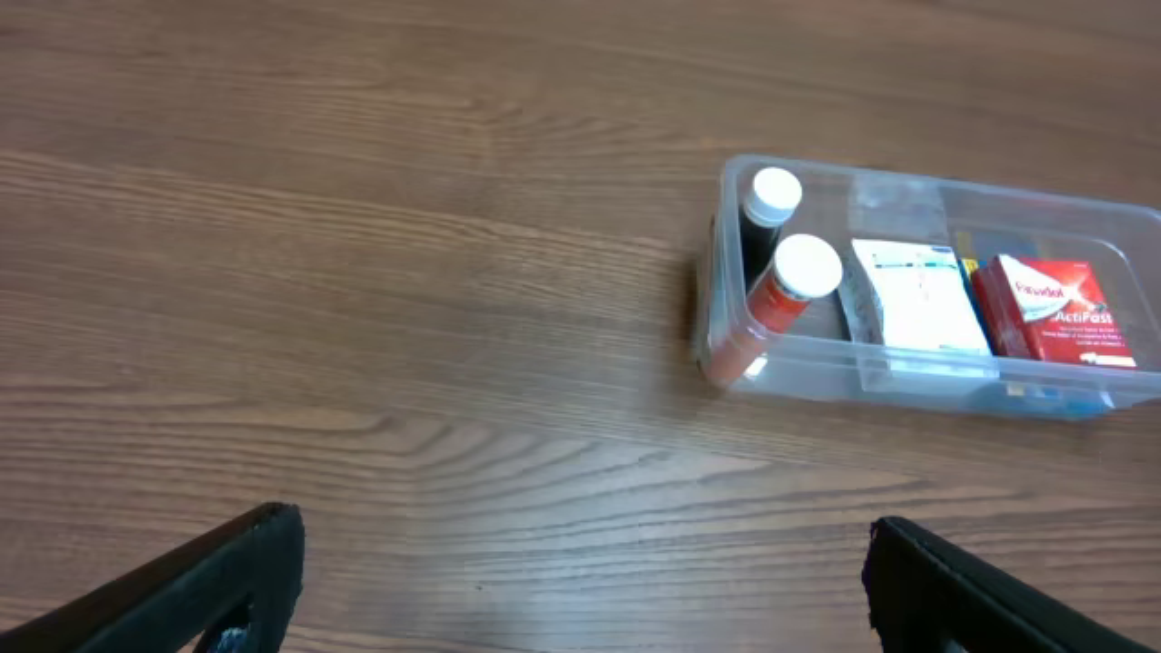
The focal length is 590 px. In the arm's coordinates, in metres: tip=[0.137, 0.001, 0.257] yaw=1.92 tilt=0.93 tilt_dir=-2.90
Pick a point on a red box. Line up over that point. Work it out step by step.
Red box: at (1045, 311)
Spot straight below the gripper: (513, 598)
Offset right in the image: about 0.336 m
Offset up in the image: about 0.175 m
Image right, in the arm's axes = (cos(yaw), sin(yaw)) = (cos(1.92), sin(1.92)) = (-0.342, 0.940)
Image up, in the arm's axes = (-sin(yaw), cos(yaw)) = (-0.940, -0.342)
Move = offset right * image right + offset up * image up = 0.336 * (-0.342, 0.940) + 0.175 * (-0.940, -0.342) = (-0.279, 0.256) m
Target = tip + move = (0.137, 0.001) + (-0.279, 0.256) = (-0.142, 0.257) m
Length of the move = sqrt((-0.279)^2 + 0.256^2) = 0.379 m
Lined up already (within 0.02 m)? 0.379 >= 0.02, so no
